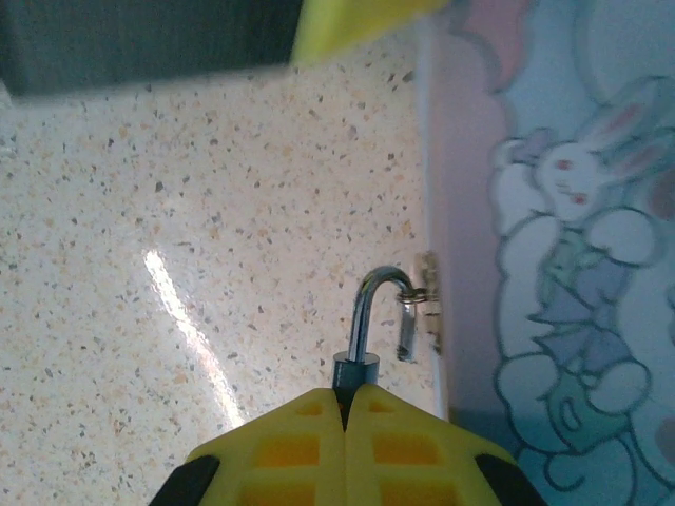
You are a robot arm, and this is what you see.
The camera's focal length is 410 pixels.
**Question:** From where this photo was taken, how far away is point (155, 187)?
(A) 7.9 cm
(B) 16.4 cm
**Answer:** B

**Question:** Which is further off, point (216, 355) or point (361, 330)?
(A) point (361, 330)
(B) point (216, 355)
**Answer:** B

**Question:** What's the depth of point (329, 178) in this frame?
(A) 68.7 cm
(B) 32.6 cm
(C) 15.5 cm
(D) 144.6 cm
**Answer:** C

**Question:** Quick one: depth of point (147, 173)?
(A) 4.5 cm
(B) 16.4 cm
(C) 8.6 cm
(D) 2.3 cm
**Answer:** B

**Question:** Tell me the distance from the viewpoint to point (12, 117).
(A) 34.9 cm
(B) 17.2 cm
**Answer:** B

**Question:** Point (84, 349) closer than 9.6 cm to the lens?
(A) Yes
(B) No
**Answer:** B

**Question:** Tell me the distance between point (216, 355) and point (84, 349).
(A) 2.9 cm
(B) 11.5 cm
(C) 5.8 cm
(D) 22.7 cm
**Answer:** C

